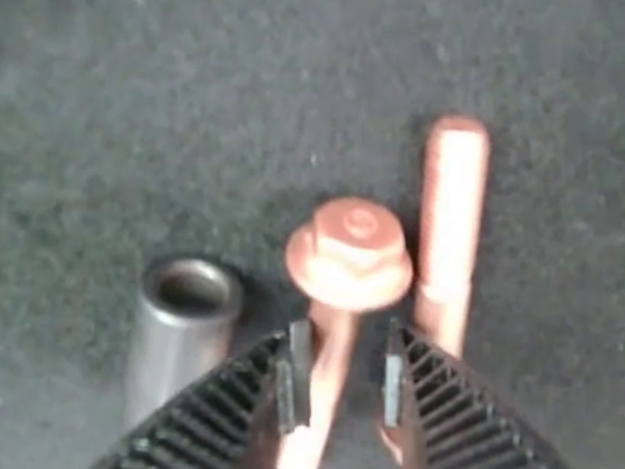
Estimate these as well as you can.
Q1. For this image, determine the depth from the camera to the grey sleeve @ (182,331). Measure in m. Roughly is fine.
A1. Looks like 0.12 meters.

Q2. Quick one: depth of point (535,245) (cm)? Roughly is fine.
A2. About 12 centimeters from the camera.

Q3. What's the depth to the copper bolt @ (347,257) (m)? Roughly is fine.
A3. About 0.12 meters.

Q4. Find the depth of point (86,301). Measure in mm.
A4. About 135 millimeters.

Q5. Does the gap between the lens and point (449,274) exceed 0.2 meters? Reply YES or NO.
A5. NO

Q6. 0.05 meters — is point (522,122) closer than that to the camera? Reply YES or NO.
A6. NO

